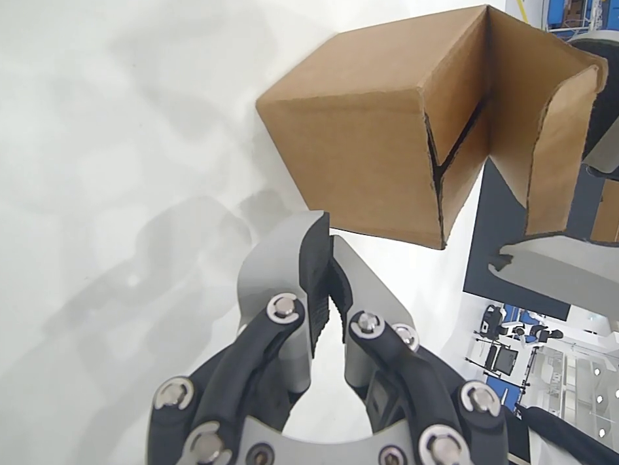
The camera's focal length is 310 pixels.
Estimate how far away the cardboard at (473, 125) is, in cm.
12.0
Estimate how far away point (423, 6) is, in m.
0.253
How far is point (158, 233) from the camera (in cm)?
11.7
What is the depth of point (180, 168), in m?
0.119
